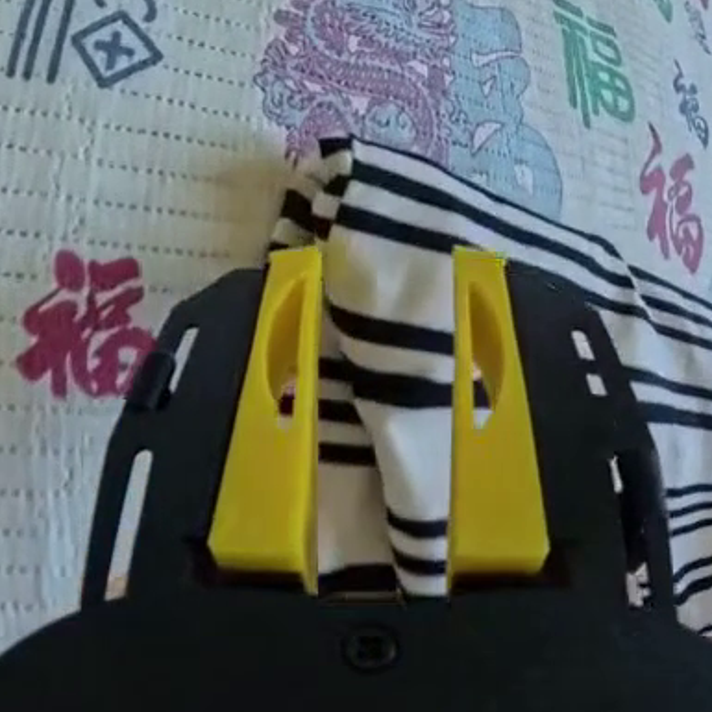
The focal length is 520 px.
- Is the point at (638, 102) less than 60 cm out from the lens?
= yes
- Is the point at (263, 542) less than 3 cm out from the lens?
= no
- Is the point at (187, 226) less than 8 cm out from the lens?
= no
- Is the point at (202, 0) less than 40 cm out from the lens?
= yes
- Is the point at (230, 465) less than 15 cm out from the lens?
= yes
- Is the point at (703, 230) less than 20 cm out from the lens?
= no
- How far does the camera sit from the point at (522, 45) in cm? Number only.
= 27.6
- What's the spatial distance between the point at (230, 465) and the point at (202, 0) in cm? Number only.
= 19.2
